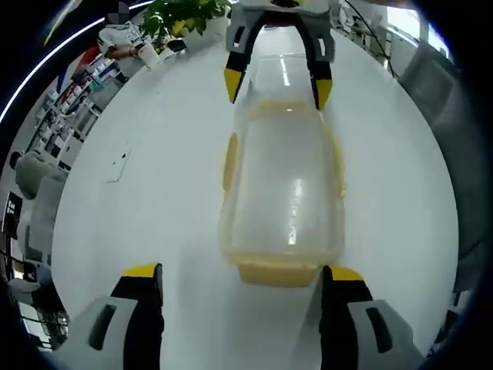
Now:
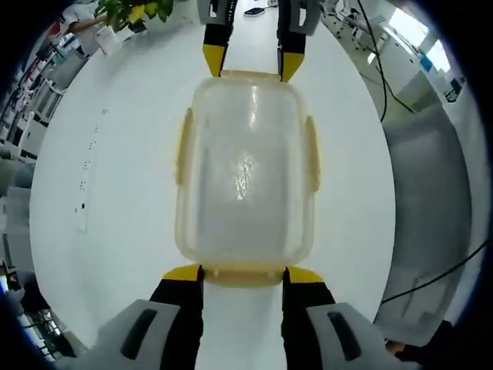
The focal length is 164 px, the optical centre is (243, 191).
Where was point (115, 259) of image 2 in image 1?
[145, 193]
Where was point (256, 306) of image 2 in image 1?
[331, 226]
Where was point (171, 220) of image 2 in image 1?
[222, 135]
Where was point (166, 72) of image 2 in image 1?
[212, 63]
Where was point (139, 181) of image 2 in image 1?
[191, 118]
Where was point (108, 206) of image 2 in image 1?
[153, 146]
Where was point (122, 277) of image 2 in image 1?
[145, 215]
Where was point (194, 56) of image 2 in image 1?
hidden
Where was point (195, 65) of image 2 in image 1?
hidden
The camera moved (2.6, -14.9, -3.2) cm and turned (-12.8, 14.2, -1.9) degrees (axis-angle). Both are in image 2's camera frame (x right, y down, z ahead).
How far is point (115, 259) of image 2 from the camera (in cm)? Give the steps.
In image 1: (145, 193)
Lens distortion: too large to triangulate
Depth ~ 18.4 cm
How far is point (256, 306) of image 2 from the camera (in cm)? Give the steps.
In image 1: (331, 226)
Lens distortion: too large to triangulate
Depth ~ 17.6 cm
